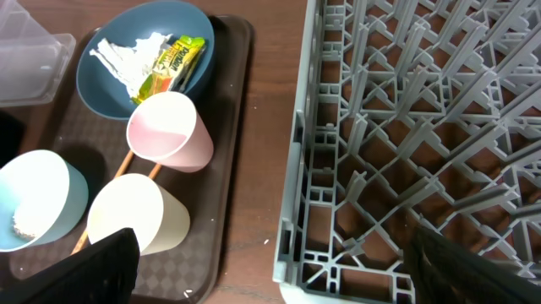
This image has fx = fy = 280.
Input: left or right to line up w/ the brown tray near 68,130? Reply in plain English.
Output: With respect to the fingers, the brown tray is located on the left.
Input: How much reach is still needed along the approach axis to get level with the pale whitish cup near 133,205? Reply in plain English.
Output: Moving straight along its axis, the tool tip reaches the level of the pale whitish cup near 133,205 after 13.6 cm.
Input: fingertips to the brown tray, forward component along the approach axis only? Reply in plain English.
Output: Looking down the gripper's axis, the fingertips are behind the brown tray by 30.7 cm.
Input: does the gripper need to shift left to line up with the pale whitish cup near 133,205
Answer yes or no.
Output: Yes.
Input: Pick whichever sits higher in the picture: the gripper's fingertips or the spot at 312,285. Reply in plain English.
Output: In the picture, the gripper's fingertips appear higher than the spot at 312,285.
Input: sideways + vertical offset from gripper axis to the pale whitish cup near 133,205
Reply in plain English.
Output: The in-plane displacement from the gripper axis to the pale whitish cup near 133,205 amounts to 12.5 cm to the left and 8.0 cm down.
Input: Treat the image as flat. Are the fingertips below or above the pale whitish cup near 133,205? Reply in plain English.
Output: In the image, the fingertips are below the pale whitish cup near 133,205.
